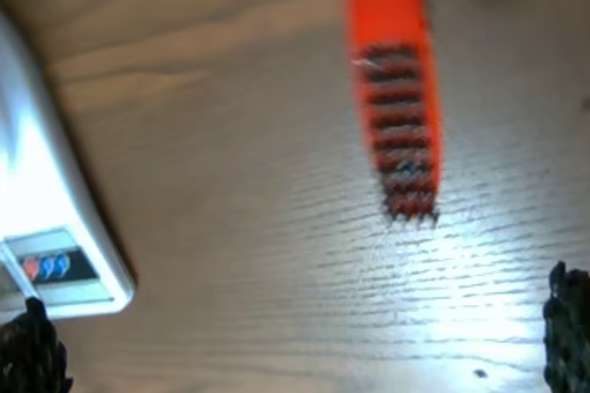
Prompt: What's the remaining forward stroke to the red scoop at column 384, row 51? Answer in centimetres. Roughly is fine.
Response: about 6 centimetres

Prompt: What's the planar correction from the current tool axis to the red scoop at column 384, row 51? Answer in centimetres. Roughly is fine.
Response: right: 3 centimetres / up: 4 centimetres

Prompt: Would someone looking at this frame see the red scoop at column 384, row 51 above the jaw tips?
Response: yes

